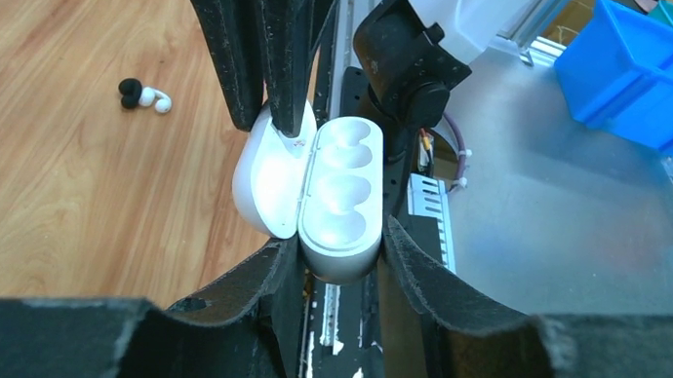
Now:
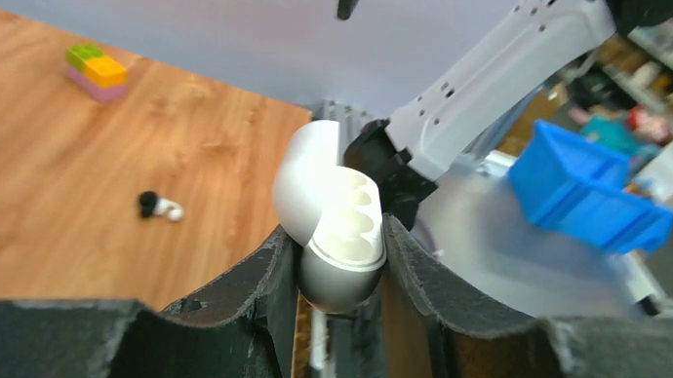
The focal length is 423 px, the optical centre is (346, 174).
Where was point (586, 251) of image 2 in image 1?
[638, 154]
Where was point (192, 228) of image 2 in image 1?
[183, 121]
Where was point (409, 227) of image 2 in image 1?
[434, 124]
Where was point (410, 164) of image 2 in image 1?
[440, 44]
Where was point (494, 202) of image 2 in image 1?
[536, 96]
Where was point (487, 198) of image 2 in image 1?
[528, 91]
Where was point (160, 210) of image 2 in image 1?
[145, 101]
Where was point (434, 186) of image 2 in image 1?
[468, 71]
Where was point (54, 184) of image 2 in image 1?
[23, 70]
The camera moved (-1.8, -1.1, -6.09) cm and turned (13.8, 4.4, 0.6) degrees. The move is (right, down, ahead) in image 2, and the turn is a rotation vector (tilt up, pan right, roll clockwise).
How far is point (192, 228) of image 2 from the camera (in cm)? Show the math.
Match in image 1: (183, 121)
Lens distortion: small
Without the rotation = (183, 121) rotated by (-13.8, -4.4, -0.6) degrees = (144, 225)
Parallax in x = 144 - 192 = -48 px
Pixels from centre = 144 - 346 = -202 px
Depth = (focal length · move right - pixels from centre · move ahead) / parallax = (423 · (-1.8) - (-202) · (-6.09)) / (-48) = (-761.4 - 1230.18) / (-48) = -1991.58 / (-48) = 41.5 cm
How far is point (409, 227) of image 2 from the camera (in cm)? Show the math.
Match in image 1: (434, 124)
Lens distortion: small
Without the rotation = (434, 124) rotated by (-13.8, -4.4, -0.6) degrees = (400, 226)
Parallax in x = 400 - 409 = -9 px, too small to triangulate
Depth ≈ 41.5 cm
